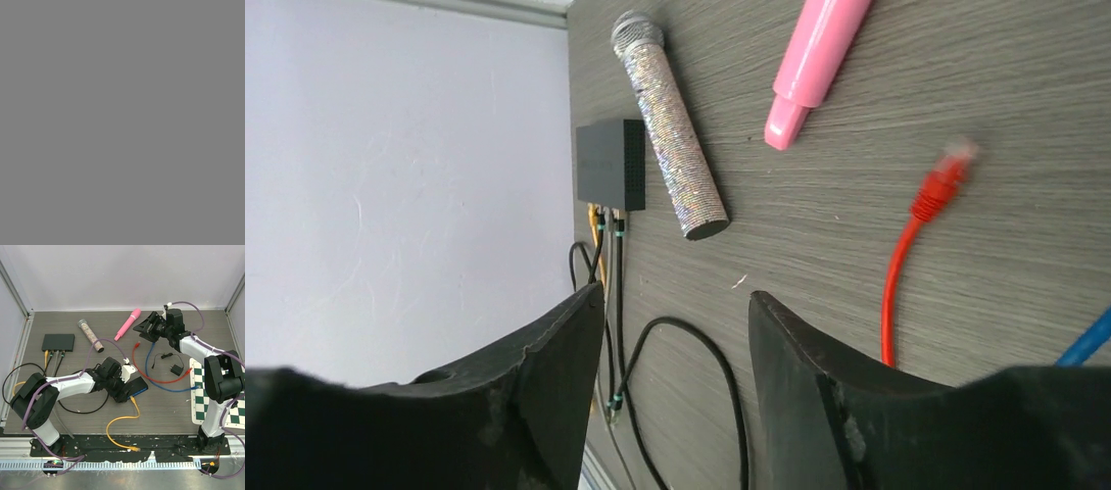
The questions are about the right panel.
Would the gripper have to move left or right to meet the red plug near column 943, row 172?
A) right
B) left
A) right
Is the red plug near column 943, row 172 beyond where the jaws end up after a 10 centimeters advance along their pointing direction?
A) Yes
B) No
B) No
